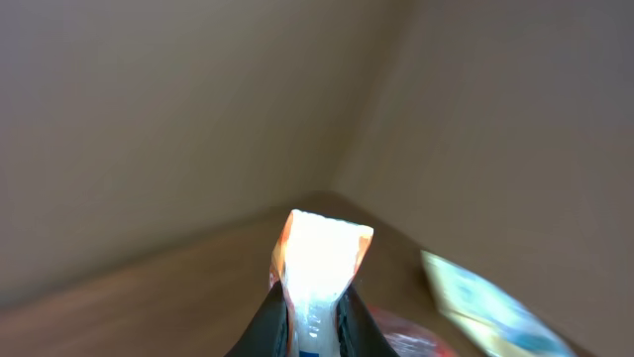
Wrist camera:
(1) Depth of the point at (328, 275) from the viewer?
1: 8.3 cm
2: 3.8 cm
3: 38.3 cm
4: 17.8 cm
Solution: 1
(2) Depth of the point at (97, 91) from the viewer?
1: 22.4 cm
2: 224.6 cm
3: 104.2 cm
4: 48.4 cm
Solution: 1
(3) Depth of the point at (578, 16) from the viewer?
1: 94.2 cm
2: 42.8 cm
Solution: 2
